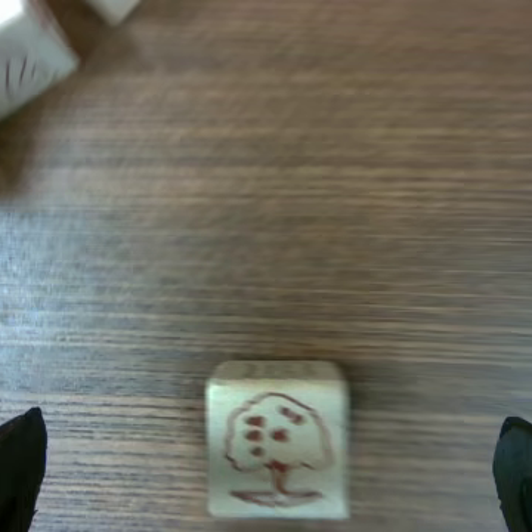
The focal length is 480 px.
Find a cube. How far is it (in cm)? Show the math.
Position in the image: (277, 401)
Endpoints: (207, 439), (346, 439)
Apparent span = 346 − 207 = 139 px
Actual span ≈ 3.1 cm
Depth = focal length × actual span / apparent span = 480 × 3.1 / 139 = 10.7 cm
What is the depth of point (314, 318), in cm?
13.8
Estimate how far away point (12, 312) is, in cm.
14.1
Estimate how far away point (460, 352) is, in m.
0.137
